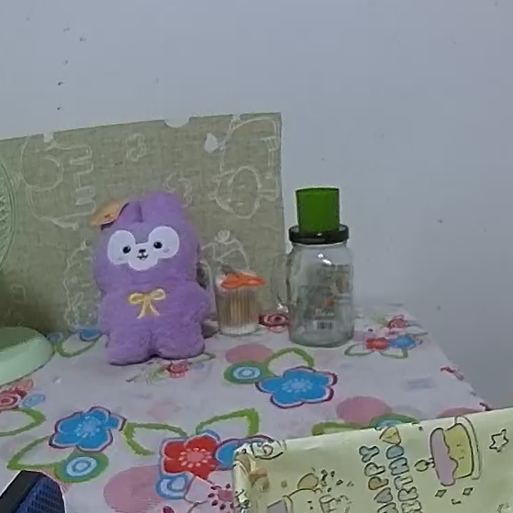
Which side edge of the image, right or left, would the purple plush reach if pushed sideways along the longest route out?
Right
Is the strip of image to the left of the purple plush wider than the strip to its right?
No
